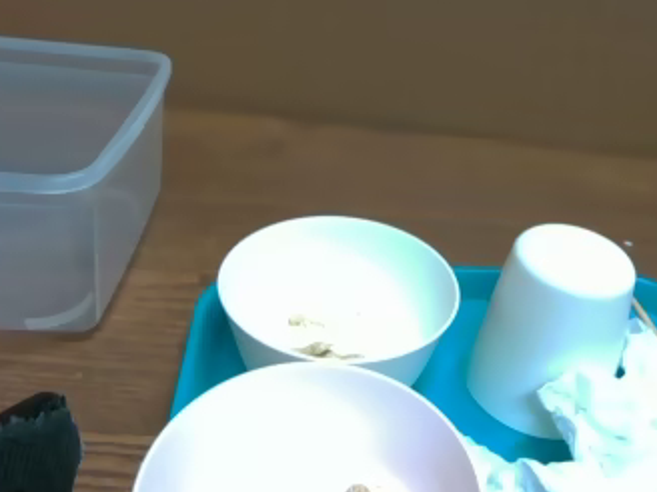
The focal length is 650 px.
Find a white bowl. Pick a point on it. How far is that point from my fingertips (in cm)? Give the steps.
Where the fingertips would meet: pixel (381, 430), depth ≈ 9.5 cm
White bowl: pixel (309, 427), depth ≈ 25.6 cm
Ahead = object depth − fingertip depth = 25.6 − 9.5 = 16.1 cm
Right of the fingertips ≈ -3.0 cm
Down from the fingertips ≈ 5.6 cm
Straight-line distance = √(ahead² + right² + down²) = √(16.1² + (-3.0)² + 5.6²) = 17.3 cm
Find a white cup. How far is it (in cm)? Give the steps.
Pixel: (553, 331)
Opposite edges: (518, 431), (591, 232)
Size in the image = √((591 − 518)² + (431 − 232)²) = 212 px
Physical size ≈ 10.2 cm
Distance = focal length × physical size / size in the image = 650 × 10.2 / 212 = 31.3 cm
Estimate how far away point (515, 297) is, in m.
0.30
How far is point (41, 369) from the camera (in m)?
0.32
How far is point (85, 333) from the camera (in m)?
0.34
